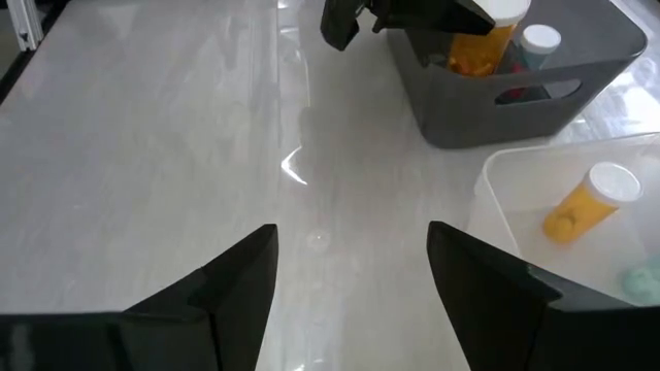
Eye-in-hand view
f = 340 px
Right now, the white round cap at (613,183) is 6.4 inches from the gripper tips.
